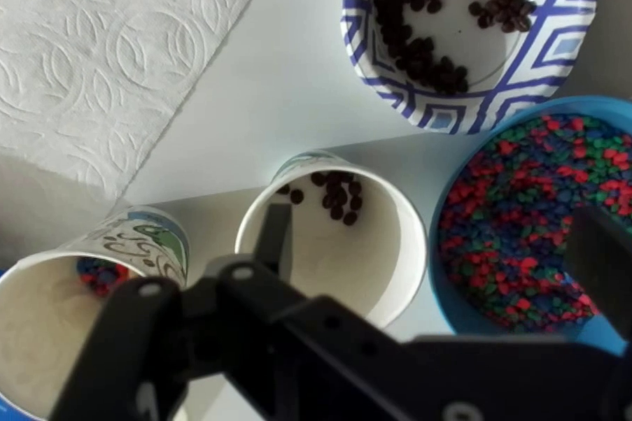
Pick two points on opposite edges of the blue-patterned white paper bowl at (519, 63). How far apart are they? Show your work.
Real span: about 14.8 cm
Edges: (341, 25), (588, 25)
Apparent span = 588 - 341 = 247 px
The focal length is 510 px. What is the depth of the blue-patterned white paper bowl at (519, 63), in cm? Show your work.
Depth = focal length * real span / apparent span = 510 * 14.8 / 247 = 30.6 cm
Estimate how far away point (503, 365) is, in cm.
9.0
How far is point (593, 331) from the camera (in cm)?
34.1
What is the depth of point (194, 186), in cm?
33.5
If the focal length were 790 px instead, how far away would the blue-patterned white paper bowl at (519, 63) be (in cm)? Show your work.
Depth = focal length * real span / apparent span = 790 * 14.8 / 247 = 47.3 cm
